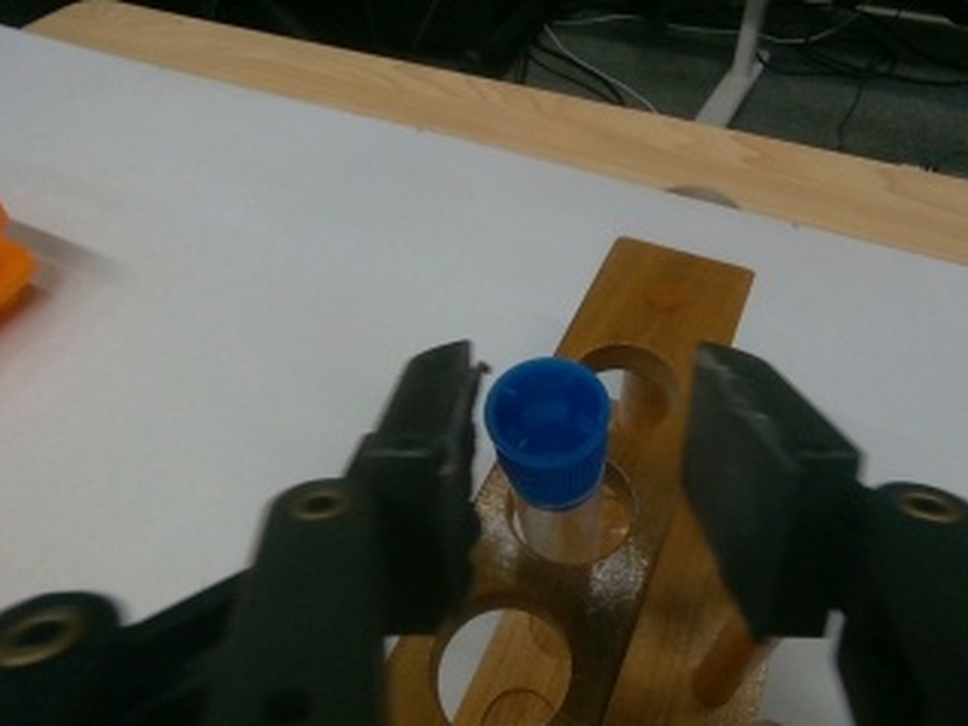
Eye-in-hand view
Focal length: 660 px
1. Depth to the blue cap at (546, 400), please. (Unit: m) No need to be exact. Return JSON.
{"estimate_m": 0.08}
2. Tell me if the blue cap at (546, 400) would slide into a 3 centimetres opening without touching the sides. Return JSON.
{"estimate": true}
